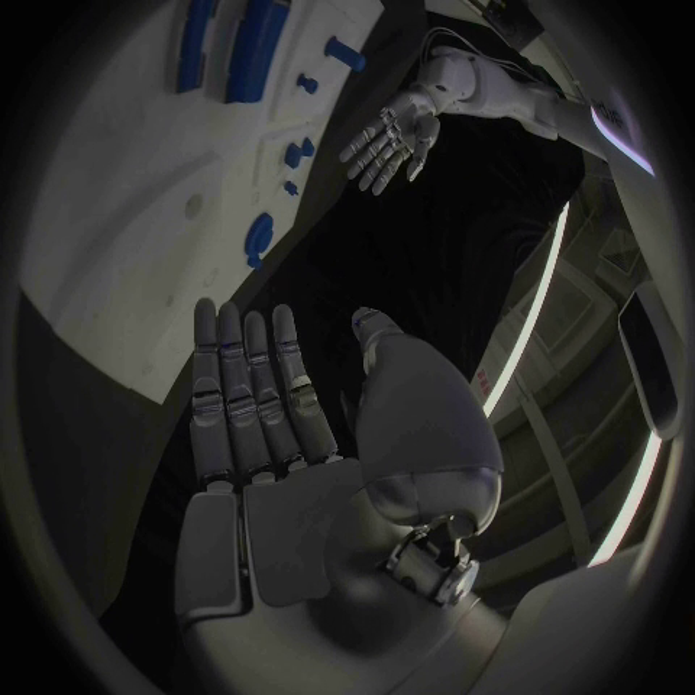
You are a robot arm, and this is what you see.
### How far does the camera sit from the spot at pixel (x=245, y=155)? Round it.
6 in or so.

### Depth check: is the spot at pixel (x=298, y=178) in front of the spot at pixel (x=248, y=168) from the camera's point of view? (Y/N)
N.

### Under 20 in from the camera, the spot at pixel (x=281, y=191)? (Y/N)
Y.

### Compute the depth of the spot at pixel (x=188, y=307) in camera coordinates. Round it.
Around 8 in.

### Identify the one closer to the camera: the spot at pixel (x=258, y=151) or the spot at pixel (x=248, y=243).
That would be the spot at pixel (x=258, y=151).

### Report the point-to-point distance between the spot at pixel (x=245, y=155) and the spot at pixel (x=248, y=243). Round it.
Around 5 in.

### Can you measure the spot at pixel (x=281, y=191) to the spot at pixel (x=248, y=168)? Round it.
5 in

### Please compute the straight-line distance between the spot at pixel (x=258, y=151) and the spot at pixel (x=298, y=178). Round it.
That's roughly 6 in.

